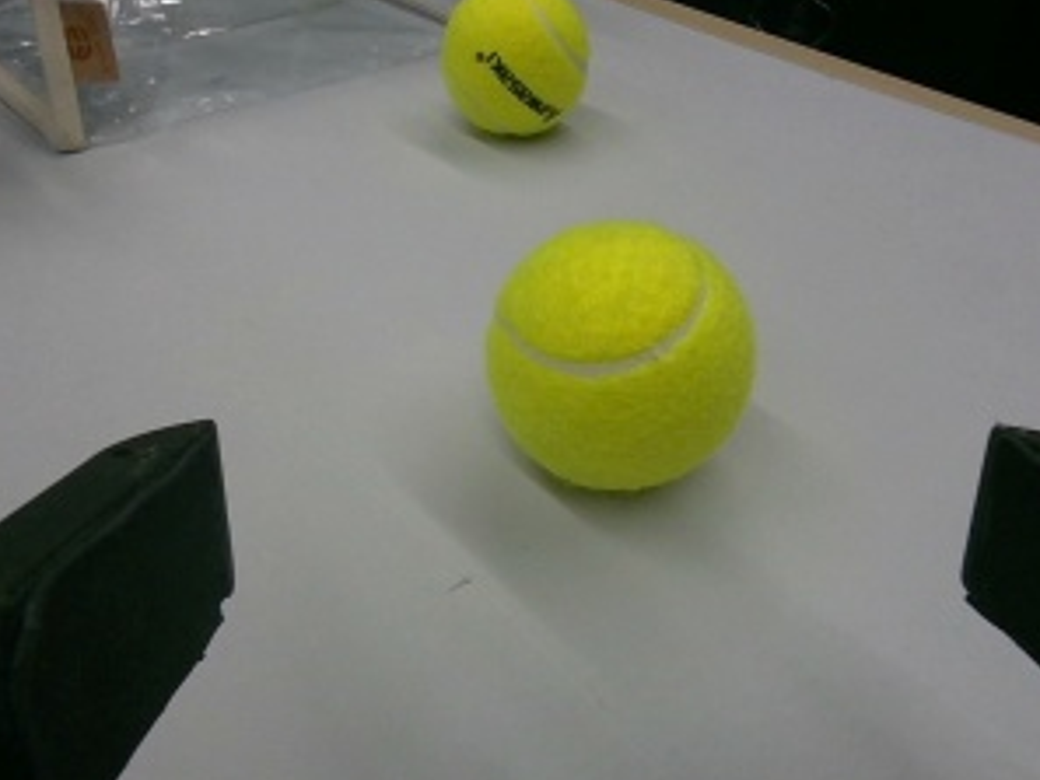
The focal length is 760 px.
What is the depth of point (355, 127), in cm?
35.7
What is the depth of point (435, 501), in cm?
19.9
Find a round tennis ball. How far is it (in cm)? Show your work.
Location: (621, 327)
Opposite edges: (488, 355), (754, 355)
Span in pixels = 754 − 488 = 266 px
Real span ≈ 6.0 cm
Depth = focal length × real span ÷ span in pixels = 760 × 6.0 ÷ 266 = 17.1 cm
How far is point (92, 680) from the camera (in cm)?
6.3
